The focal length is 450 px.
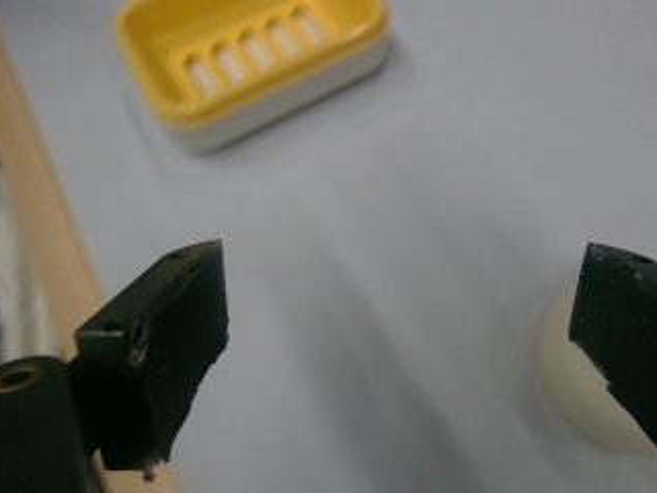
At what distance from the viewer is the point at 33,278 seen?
0.850ft

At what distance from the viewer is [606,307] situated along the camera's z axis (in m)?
0.078

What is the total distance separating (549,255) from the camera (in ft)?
0.662

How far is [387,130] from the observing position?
9.39 inches

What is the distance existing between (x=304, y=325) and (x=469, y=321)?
0.239 ft

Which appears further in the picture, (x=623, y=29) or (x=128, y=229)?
(x=623, y=29)

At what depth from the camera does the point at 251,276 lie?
21.2 cm

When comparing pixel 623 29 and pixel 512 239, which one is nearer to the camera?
pixel 512 239

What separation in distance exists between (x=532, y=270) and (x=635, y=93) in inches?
4.93

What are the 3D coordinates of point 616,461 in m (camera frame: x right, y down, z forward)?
(0.112, 0.084, 0.166)

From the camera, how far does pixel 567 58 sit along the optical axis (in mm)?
247

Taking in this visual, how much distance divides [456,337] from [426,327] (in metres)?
0.014

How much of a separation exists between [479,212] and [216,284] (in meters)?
0.163

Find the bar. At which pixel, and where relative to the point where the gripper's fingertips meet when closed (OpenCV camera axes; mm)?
(577, 387), offset (86, 51, 64)

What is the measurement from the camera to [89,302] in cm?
21.9

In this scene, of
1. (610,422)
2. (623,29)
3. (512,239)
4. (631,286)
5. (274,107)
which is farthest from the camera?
(623,29)

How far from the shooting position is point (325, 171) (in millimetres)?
232

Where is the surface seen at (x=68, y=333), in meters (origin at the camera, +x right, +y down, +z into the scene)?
(-0.123, 0.041, 0.218)
